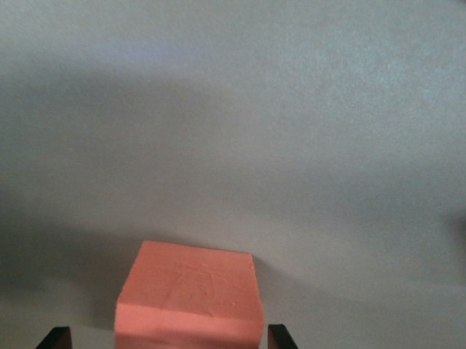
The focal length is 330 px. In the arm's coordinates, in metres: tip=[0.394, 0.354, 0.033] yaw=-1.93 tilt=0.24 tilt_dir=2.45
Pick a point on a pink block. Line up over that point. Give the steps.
Pink block: pixel (189, 312)
Going straight down, the gripper lands at: (170, 329)
Gap right in the image ≈ 0.011 m
Gap up in the image ≈ 0.023 m
Image right, in the arm's axes = (cos(yaw), sin(yaw)) = (cos(-1.93), sin(-1.93)) = (-0.352, -0.936)
Image up, in the arm's axes = (-sin(yaw), cos(yaw)) = (0.936, -0.352)
Move = gap right × image right + gap up × image up = 0.011 × (-0.352, -0.936) + 0.023 × (0.936, -0.352) = (0.018, -0.018) m
New position = tip + move = (0.394, 0.354) + (0.018, -0.018) = (0.412, 0.336) m
Distance to move = √(0.018² + (-0.018)²) = 0.025 m
Already lined up (within 0.02 m)? 0.025 ≥ 0.02, so no
